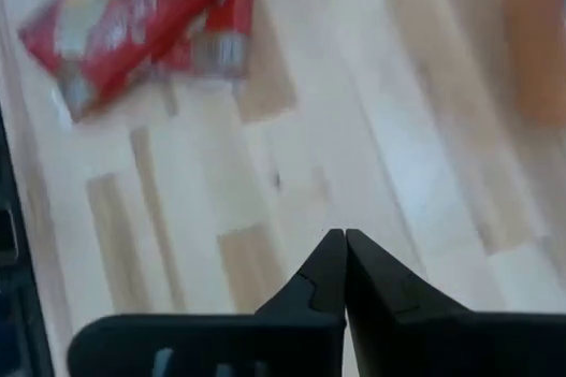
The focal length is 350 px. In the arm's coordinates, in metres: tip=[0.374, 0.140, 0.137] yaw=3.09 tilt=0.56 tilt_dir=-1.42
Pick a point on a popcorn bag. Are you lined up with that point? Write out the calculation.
Popcorn bag: at (102, 32)
Where the gripper would land: (349, 247)
Offset right in the picture: about -0.190 m
Offset up in the picture: about 0.166 m
Picture right, in the arm's axes = (cos(yaw), sin(yaw)) = (cos(3.09), sin(3.09)) = (-0.999, 0.052)
Picture up, in the arm's axes = (-sin(yaw), cos(yaw)) = (-0.052, -0.999)
Move = offset right * picture right + offset up * picture up = -0.190 * (-0.999, 0.052) + 0.166 * (-0.052, -0.999) = (0.181, -0.176) m
Target = tip + move = (0.374, 0.140) + (0.181, -0.176) = (0.555, -0.036) m
Distance to move = sqrt(0.181^2 + (-0.176)^2) = 0.252 m
Lined up (within 0.02 m)? 0.252 >= 0.02, so no
